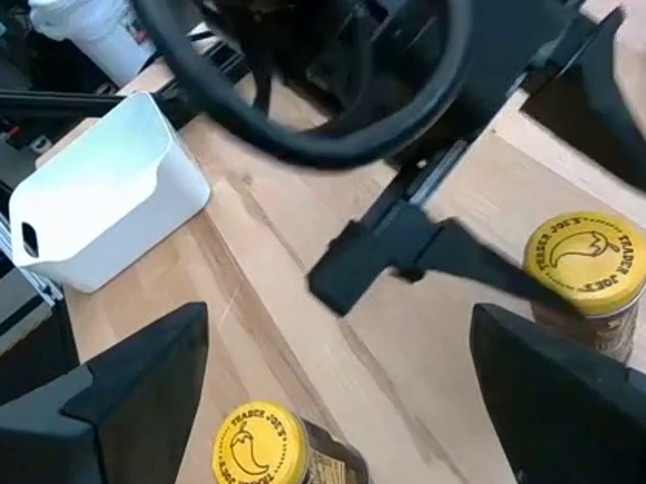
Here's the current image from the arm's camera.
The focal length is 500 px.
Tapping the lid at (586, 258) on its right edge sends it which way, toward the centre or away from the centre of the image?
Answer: toward the centre
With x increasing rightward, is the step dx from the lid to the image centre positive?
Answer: no
